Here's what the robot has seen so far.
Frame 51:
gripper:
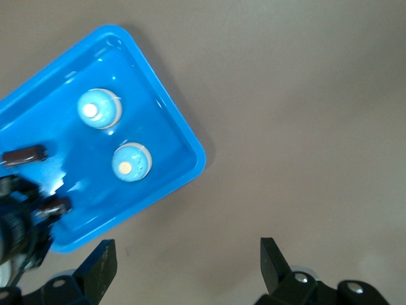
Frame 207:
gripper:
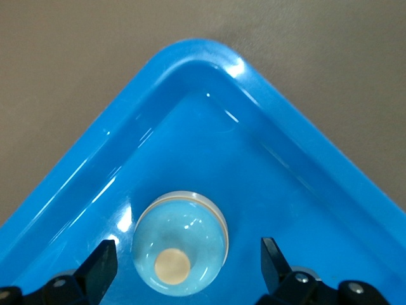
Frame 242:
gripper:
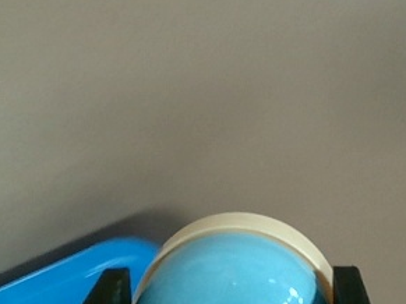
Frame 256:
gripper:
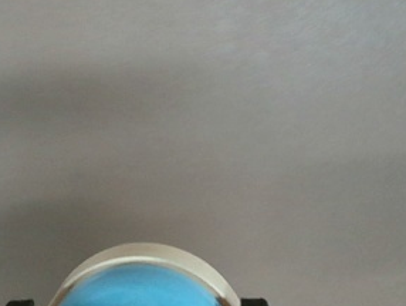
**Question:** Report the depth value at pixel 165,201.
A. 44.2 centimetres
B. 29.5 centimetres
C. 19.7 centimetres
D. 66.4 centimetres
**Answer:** B

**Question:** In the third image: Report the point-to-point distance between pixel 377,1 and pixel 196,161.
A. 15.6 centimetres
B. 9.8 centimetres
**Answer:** A

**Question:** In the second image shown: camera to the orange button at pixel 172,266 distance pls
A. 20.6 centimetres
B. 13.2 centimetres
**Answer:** B

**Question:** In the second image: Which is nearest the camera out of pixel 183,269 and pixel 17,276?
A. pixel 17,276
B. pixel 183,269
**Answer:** B

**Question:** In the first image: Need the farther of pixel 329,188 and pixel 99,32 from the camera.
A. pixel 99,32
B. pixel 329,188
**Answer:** B

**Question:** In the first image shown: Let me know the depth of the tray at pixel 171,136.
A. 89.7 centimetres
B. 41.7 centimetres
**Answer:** B

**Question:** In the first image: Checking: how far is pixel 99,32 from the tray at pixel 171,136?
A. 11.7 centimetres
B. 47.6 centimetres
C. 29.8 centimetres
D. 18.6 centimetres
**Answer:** D

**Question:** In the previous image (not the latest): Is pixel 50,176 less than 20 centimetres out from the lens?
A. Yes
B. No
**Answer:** B

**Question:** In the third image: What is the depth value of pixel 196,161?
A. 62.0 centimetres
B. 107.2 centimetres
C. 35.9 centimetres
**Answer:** C

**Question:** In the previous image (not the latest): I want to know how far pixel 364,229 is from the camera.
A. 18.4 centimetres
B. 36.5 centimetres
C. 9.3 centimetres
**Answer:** B

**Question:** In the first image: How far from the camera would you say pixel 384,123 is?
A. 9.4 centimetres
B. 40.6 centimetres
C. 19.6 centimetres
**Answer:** B

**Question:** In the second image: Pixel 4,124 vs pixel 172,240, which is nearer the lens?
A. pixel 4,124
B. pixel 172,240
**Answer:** B

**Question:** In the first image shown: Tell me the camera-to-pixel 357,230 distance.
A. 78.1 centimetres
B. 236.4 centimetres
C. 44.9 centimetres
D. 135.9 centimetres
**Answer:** C

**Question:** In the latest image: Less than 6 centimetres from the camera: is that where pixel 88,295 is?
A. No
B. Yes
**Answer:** A

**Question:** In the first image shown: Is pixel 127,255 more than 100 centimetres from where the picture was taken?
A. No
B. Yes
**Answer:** A

